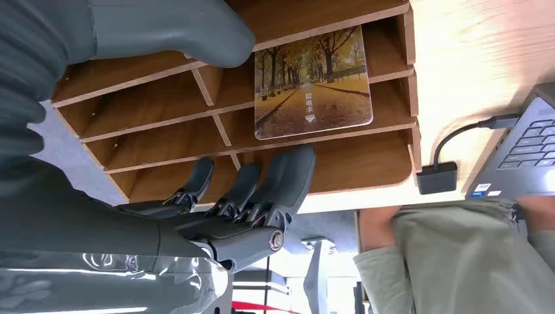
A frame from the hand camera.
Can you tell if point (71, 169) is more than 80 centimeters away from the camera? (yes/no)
yes
